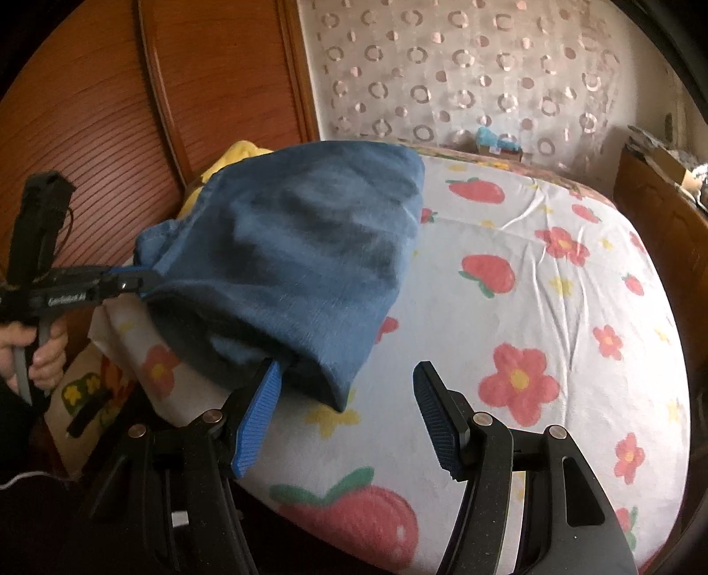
Locate the bed with one point. (Use "unknown" if it's out of view.)

(553,310)

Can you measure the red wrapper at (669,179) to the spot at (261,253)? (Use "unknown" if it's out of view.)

unknown

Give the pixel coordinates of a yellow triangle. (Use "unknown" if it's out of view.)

unknown

